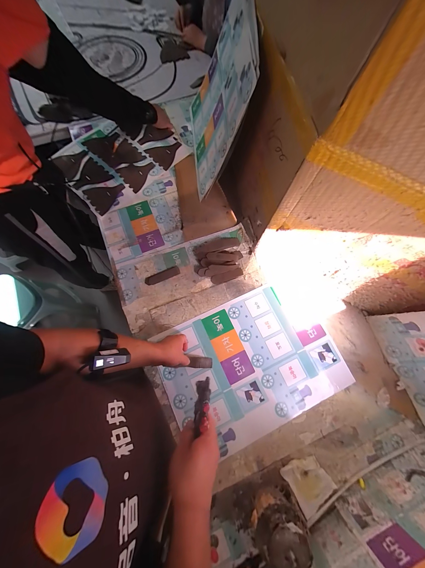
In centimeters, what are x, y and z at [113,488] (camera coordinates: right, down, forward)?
(-12.3, 25.3, 24.5)

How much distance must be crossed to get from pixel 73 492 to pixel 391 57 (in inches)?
23.53

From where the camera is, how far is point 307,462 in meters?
0.527

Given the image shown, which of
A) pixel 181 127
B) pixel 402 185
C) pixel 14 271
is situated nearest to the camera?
pixel 402 185

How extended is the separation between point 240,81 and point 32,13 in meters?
0.430

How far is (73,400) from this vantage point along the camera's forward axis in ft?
0.841

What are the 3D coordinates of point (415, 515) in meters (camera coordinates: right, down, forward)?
(0.442, 0.502, 0.429)

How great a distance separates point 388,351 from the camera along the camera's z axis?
60.0 centimetres

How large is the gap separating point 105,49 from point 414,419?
6.836 ft

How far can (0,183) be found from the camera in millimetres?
501

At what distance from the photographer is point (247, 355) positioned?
603 mm

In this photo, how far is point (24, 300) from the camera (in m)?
0.951

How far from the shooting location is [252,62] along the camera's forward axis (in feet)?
1.465

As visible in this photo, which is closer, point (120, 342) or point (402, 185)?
point (402, 185)

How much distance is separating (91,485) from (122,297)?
19.32 inches

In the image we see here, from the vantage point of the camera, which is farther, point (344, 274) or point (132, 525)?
point (344, 274)

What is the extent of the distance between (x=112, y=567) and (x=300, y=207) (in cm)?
61.8

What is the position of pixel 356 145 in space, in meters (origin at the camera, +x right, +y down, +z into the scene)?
(0.223, -0.214, 0.305)

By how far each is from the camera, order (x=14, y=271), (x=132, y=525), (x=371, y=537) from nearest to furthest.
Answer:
(x=132, y=525)
(x=371, y=537)
(x=14, y=271)

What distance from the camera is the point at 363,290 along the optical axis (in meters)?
0.580

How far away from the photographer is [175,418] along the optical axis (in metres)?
0.554

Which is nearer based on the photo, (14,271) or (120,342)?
(120,342)

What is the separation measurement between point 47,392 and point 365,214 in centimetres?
59.0
